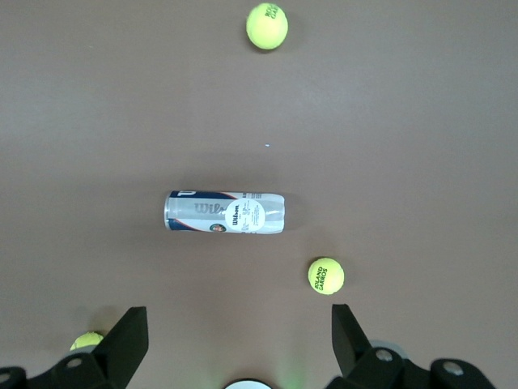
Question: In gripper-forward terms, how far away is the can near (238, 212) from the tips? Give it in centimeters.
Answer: 38.5 centimeters

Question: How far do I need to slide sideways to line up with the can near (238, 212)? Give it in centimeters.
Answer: Left: 2.5 centimeters

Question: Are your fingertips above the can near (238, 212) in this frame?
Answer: No

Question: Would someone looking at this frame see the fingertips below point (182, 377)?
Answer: No

